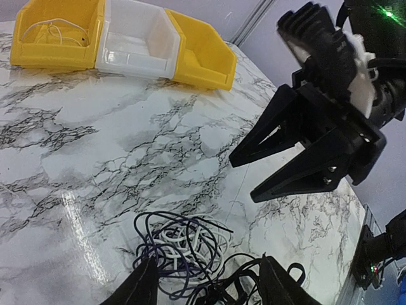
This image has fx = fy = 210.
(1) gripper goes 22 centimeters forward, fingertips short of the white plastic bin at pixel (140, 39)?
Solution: Yes
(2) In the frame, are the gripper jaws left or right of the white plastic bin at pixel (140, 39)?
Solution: Right
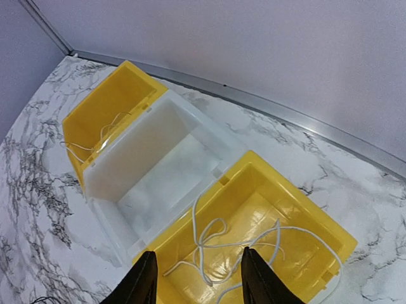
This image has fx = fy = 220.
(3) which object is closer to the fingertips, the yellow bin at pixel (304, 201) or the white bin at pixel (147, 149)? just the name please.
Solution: The yellow bin
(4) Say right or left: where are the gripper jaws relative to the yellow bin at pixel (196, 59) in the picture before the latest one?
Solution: Right
